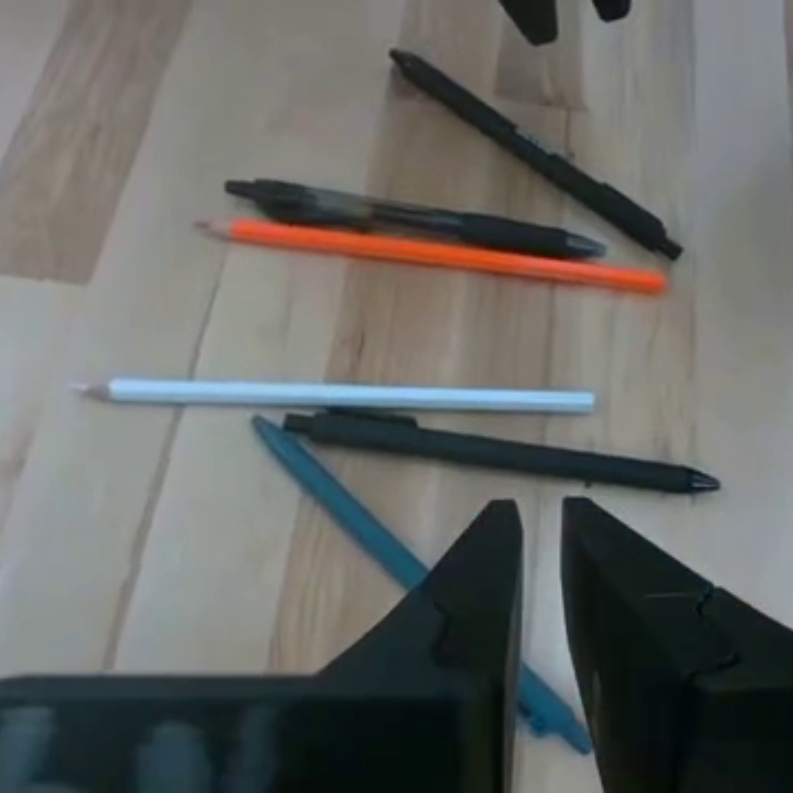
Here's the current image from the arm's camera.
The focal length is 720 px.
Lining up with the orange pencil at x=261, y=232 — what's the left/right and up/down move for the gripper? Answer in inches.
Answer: left by 3.5 inches, then up by 0.8 inches
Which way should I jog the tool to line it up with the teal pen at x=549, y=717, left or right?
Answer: right
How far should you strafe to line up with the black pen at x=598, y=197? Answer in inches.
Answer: right by 1.5 inches
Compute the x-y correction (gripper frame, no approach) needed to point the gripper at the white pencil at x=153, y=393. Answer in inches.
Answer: left by 4.6 inches, then down by 1.0 inches
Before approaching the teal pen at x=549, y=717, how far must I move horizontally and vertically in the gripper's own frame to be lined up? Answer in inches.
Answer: right by 0.5 inches, then down by 4.2 inches
